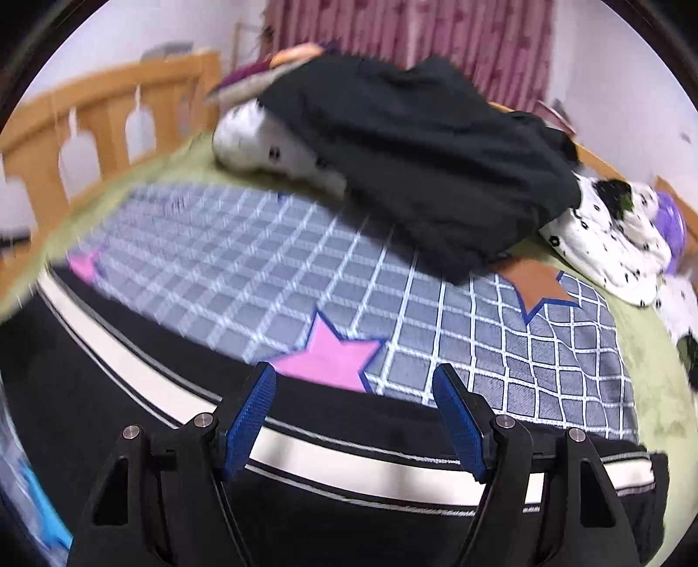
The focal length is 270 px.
**Question:** Please verify whether the lens is less than 21 cm from the separate dark garment at (x=427, y=165).
**Answer:** no

**Question:** From this vantage point, how far off is the spot at pixel (x=473, y=221)? Use a full sentence.
**Answer:** The spot at pixel (x=473, y=221) lies at roughly 29.6 cm from the camera.

**Question:** Tell me how far into the scene the spot at pixel (x=248, y=77) sits, measured from the camera. Use a full sentence.
**Answer:** The spot at pixel (x=248, y=77) is at a depth of 41.7 cm.

**Question:** What depth does the camera see the spot at pixel (x=496, y=312) at? Use a full sentence.
**Answer:** The spot at pixel (x=496, y=312) lies at roughly 30.3 cm from the camera.

**Question:** How far off is the spot at pixel (x=281, y=475) from the separate dark garment at (x=427, y=165)? Use a full sentence.
**Answer:** Going straight from the separate dark garment at (x=427, y=165) to the spot at pixel (x=281, y=475) covers 36.5 cm.

**Question:** What's the as-the-crow-flies distance from the spot at pixel (x=436, y=241) to the spot at pixel (x=473, y=221)? Use a full sentence.
**Answer:** The estimated distance from the spot at pixel (x=473, y=221) to the spot at pixel (x=436, y=241) is 5.4 cm.

**Question:** Taking depth into account, what's the distance between the spot at pixel (x=248, y=77) and the spot at pixel (x=219, y=276)? Use a full sentence.
**Answer:** The real-world distance between the spot at pixel (x=248, y=77) and the spot at pixel (x=219, y=276) is approximately 48.7 cm.

